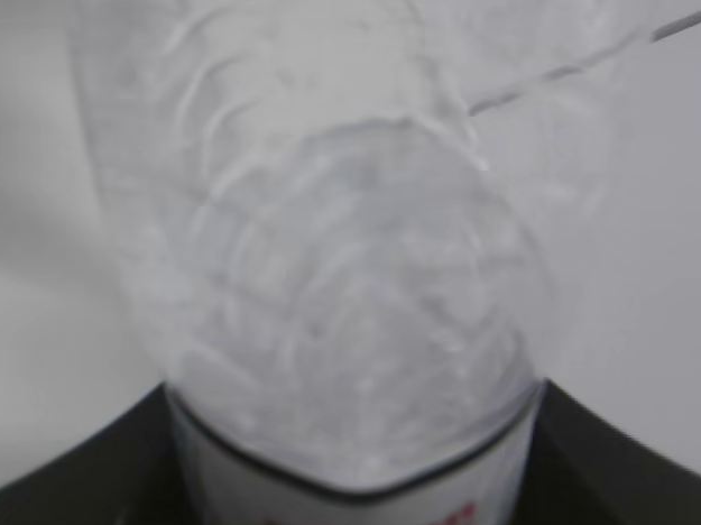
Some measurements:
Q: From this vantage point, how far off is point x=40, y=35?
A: 25.8 centimetres.
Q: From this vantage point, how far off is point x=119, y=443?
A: 7.6 centimetres.
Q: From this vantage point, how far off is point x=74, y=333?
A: 24.3 centimetres.
